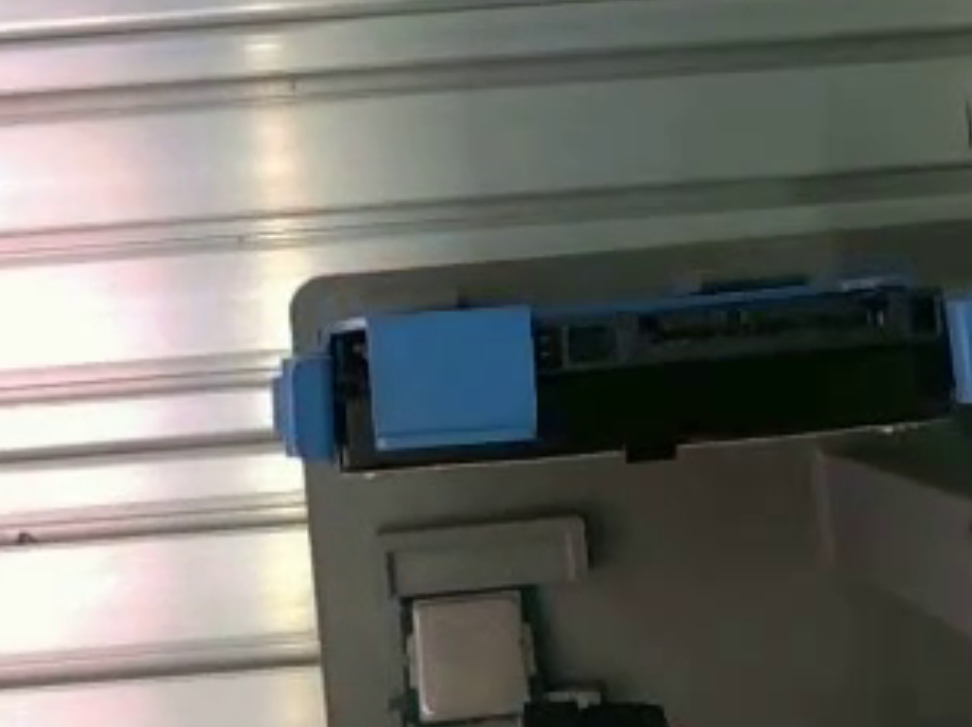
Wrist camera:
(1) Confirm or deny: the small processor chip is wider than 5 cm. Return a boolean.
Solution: false
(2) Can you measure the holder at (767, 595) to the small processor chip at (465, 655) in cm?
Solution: About 8.5 cm.
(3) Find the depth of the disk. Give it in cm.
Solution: 20.4 cm, roughly.
